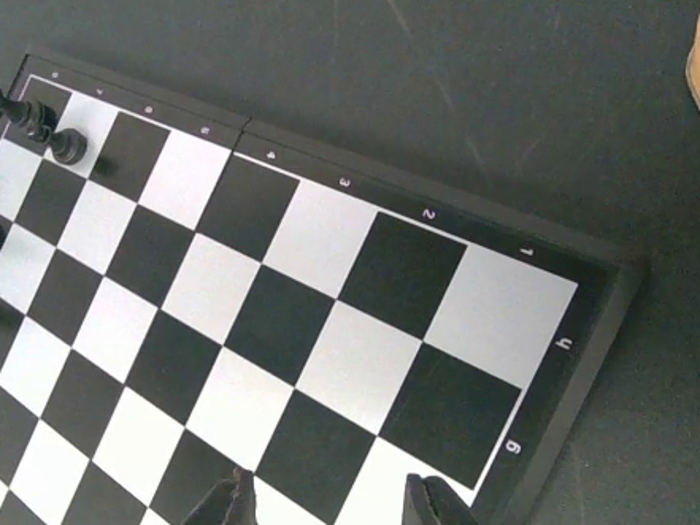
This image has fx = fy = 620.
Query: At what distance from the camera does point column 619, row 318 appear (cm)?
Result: 17.0 cm
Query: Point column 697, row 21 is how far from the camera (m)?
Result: 0.192 m
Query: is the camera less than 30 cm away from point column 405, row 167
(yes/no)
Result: yes
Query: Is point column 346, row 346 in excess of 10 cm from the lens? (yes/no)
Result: yes
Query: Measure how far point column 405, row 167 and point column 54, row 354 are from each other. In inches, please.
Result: 6.1 in
